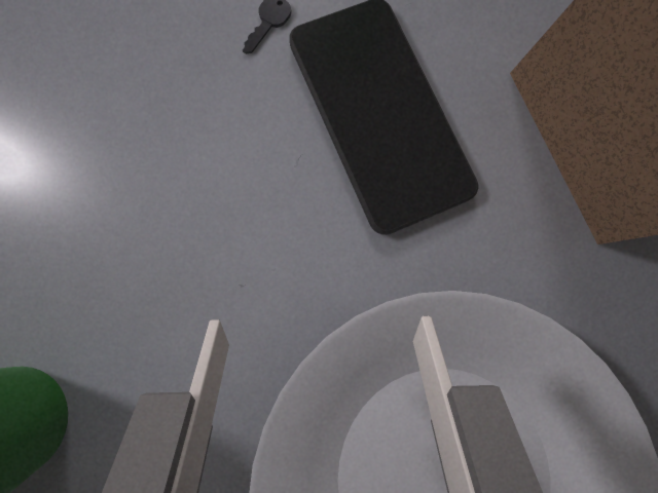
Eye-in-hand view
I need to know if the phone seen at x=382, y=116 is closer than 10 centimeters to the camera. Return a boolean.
false
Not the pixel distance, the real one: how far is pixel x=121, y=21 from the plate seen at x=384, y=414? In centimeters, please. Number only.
30.0
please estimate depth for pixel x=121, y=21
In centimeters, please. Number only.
21.5
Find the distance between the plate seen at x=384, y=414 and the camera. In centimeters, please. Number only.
18.3
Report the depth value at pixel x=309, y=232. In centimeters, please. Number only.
20.0
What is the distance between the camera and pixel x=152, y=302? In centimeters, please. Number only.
19.2
